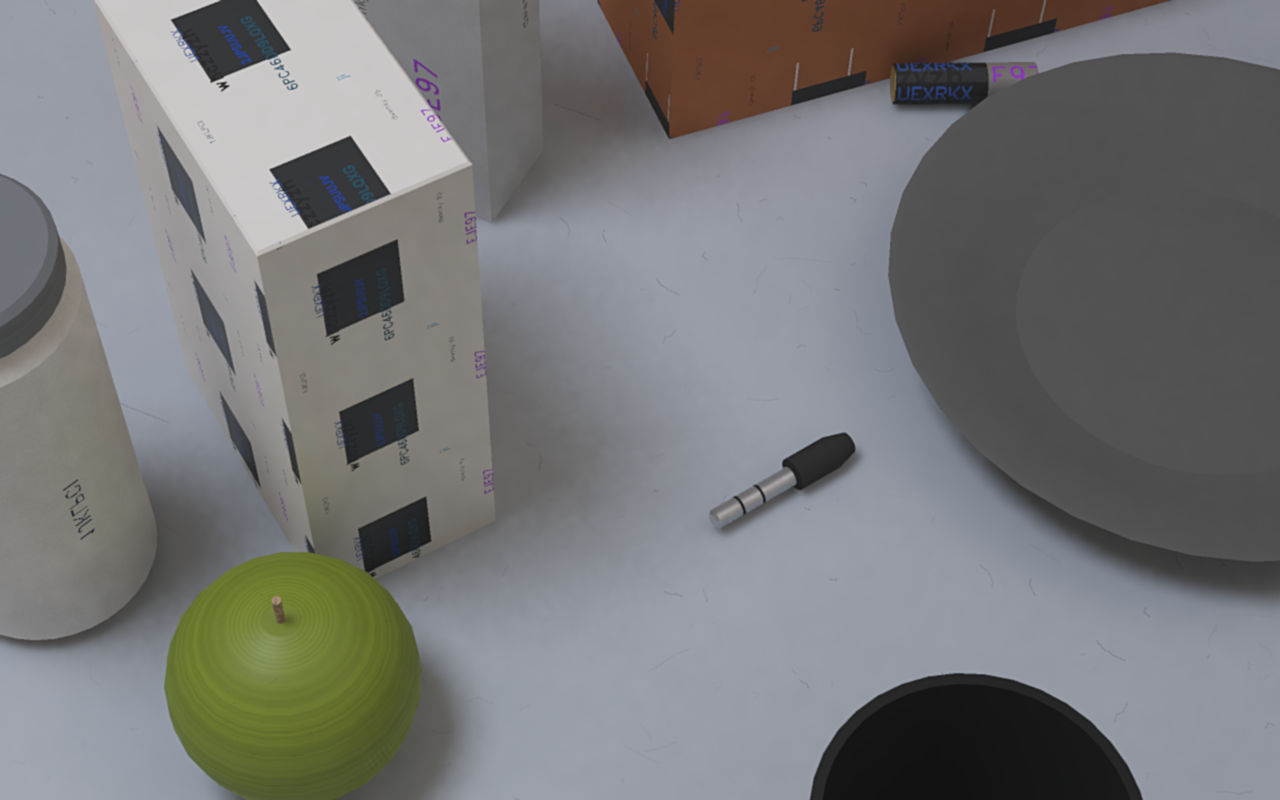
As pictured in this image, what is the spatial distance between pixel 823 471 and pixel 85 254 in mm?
255

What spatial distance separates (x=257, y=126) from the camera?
543mm

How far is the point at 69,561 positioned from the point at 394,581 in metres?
0.098

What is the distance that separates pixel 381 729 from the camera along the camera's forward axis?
0.584 meters

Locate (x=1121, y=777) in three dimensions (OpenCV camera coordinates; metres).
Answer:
(0.114, 0.090, 0.523)

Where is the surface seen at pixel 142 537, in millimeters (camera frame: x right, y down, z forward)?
(-144, 40, 640)

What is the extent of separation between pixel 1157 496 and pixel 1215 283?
0.094 meters

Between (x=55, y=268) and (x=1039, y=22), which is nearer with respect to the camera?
(x=55, y=268)

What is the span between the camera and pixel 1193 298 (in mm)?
722

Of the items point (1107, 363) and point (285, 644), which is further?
point (1107, 363)

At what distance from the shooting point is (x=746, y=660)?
0.646 meters

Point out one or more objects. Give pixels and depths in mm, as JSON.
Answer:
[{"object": "box", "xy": [315, 265], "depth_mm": 534}]

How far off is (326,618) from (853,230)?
9.87 inches

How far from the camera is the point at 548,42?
78.9 centimetres

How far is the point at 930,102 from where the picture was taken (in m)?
0.769

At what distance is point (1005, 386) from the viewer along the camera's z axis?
0.693m

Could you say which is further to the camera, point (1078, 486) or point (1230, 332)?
point (1230, 332)

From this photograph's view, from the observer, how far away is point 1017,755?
0.552 m
